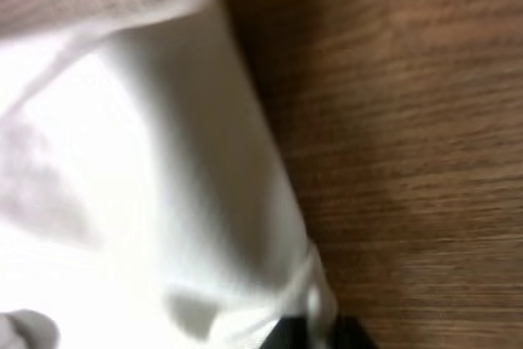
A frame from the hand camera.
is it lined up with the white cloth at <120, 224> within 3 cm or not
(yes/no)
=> no
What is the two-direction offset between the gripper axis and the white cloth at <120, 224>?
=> left: 5.1 cm, then up: 2.1 cm
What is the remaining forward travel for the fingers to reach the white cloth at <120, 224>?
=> approx. 1.6 cm
